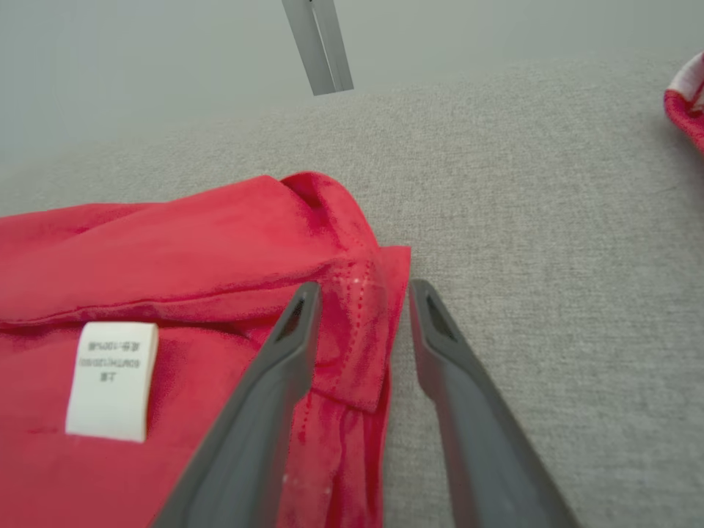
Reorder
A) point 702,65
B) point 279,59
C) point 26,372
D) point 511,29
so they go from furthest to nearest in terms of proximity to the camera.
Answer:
point 279,59, point 511,29, point 702,65, point 26,372

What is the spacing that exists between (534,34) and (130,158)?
20.72 inches

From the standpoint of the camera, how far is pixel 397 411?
0.112m

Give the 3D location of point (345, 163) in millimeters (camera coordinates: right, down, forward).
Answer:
(-4, -58, 209)

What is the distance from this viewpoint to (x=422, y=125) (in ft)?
0.724

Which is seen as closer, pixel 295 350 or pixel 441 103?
pixel 295 350

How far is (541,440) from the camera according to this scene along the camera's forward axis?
9.7 centimetres

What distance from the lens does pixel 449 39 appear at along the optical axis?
20.21 inches

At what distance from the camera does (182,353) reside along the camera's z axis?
0.118 m

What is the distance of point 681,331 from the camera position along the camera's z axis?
0.345 ft

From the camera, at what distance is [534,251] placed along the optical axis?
136mm

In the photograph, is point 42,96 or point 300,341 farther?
point 42,96

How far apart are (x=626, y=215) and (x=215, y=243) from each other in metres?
0.160

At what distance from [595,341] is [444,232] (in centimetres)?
6.7

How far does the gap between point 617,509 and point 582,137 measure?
6.30 inches

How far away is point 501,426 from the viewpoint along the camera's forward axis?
0.065m

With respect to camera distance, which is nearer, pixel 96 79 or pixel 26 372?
pixel 26 372

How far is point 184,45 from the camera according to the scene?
0.596 m

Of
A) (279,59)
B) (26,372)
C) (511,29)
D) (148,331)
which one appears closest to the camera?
(148,331)

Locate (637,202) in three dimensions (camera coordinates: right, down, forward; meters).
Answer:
(0.113, -0.024, 0.140)

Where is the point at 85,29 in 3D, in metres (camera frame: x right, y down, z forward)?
(-0.458, -0.403, 0.599)

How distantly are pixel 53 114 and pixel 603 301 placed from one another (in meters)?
1.010

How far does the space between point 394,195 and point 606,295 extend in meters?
0.097
